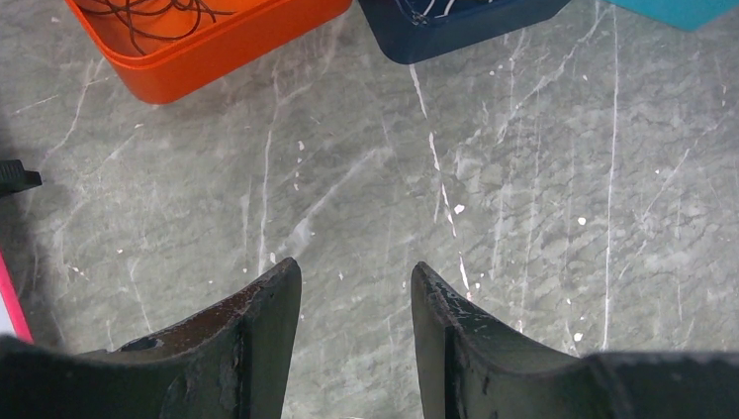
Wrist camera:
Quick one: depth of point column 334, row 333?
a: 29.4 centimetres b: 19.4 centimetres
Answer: a
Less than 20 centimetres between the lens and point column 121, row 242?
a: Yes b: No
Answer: b
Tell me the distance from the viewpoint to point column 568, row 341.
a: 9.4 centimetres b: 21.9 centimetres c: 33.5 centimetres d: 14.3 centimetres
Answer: c
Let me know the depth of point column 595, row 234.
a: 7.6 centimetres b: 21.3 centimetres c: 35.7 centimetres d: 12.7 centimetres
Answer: c
